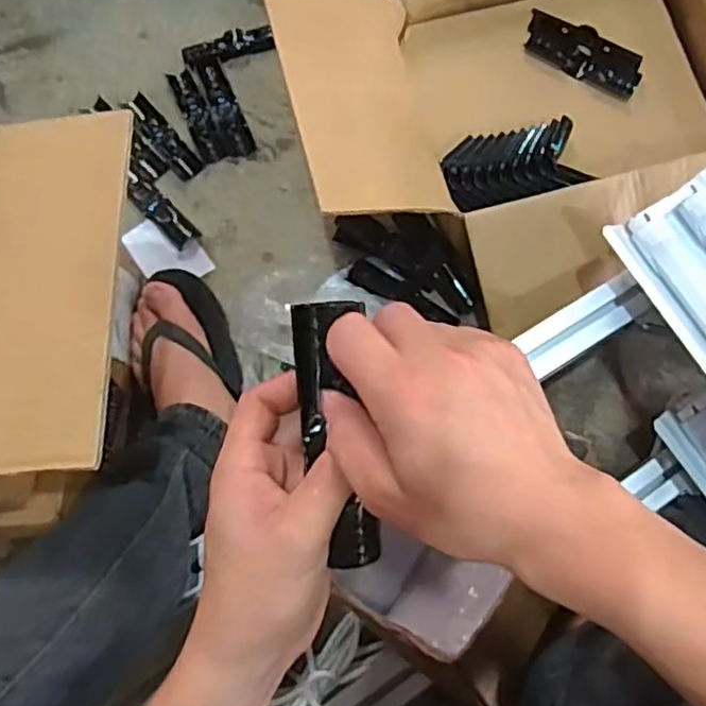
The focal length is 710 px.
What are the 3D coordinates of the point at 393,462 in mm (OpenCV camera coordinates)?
(18, 44, 295)

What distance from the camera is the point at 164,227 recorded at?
2.722ft

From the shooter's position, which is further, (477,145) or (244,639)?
(477,145)

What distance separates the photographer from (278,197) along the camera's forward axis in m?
0.823

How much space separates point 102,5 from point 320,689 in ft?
2.736

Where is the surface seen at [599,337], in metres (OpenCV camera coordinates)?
(0.217, -0.015, 0.595)

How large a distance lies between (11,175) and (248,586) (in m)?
0.392

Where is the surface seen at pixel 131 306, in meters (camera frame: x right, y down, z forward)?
(-0.225, -0.052, 0.768)

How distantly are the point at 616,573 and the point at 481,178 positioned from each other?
1.588 ft

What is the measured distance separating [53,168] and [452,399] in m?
0.398

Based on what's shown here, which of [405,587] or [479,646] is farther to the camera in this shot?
[405,587]

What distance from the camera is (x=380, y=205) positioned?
61.8cm

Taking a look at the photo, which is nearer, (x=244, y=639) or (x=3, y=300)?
(x=244, y=639)

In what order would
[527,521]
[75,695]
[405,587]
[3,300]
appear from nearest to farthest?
1. [527,521]
2. [75,695]
3. [3,300]
4. [405,587]

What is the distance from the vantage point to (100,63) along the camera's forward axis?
2.949ft

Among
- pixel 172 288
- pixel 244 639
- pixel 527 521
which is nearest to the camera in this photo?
pixel 527 521

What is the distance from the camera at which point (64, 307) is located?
51.1 centimetres

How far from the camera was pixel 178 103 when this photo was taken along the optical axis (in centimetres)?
86.3

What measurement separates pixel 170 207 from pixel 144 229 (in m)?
0.039

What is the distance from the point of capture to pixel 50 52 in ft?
2.994

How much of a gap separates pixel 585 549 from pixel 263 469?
15.3 centimetres

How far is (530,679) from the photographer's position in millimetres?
577

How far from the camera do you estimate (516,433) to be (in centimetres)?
29.0
